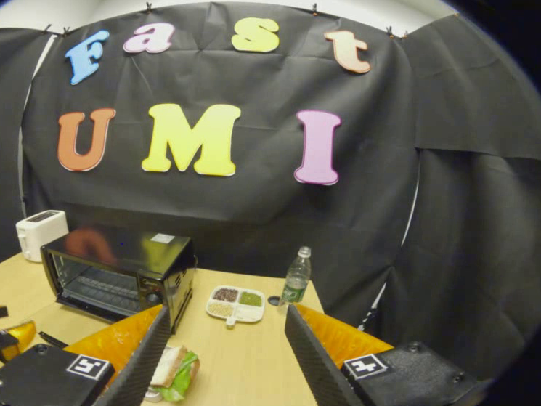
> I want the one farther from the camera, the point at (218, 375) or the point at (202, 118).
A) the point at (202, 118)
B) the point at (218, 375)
A
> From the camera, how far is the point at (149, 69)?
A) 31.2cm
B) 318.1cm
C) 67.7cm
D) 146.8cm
C
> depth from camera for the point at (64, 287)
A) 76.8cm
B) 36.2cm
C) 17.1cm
B
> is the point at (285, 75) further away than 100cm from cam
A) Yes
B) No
B
